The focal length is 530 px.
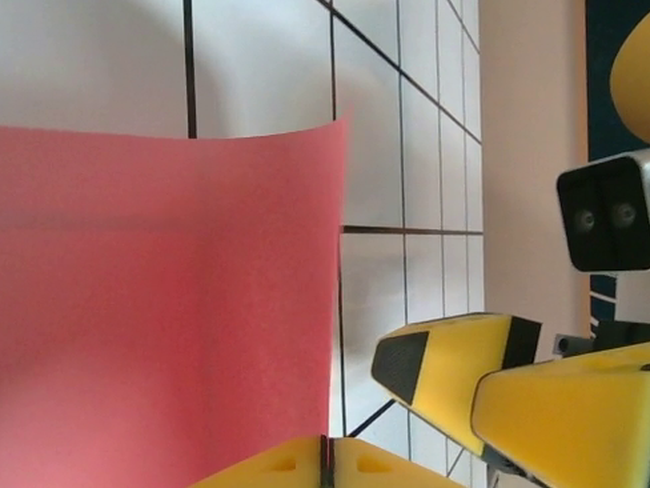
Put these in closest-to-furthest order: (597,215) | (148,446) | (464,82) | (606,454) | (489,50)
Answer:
(606,454) → (148,446) → (597,215) → (464,82) → (489,50)

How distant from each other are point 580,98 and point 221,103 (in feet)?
1.87

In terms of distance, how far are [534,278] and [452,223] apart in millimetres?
233

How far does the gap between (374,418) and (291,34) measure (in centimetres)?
19.3

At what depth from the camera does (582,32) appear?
619 mm

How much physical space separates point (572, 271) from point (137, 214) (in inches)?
23.41

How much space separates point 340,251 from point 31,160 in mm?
155

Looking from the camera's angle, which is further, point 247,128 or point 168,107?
point 247,128

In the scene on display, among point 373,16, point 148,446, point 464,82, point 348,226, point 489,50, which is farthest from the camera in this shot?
point 489,50

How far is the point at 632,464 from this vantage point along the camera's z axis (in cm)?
10.9

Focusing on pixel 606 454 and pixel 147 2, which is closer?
pixel 606 454

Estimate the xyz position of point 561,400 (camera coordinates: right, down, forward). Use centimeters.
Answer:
(5.4, 3.6, 11.8)

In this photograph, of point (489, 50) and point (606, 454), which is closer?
point (606, 454)

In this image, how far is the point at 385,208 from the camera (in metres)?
0.30

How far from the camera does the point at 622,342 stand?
0.598 ft

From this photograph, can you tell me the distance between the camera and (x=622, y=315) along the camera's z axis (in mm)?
191

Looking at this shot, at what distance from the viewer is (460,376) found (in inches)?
8.03

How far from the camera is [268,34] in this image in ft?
0.64

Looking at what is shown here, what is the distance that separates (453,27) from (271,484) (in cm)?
48.8

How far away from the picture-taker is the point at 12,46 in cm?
10.7

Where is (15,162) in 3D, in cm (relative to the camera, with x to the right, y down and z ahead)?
(-6.2, -1.6, 10.6)

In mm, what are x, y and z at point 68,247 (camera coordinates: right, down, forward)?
(-57, 1, 116)

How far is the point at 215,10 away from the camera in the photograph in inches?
6.57
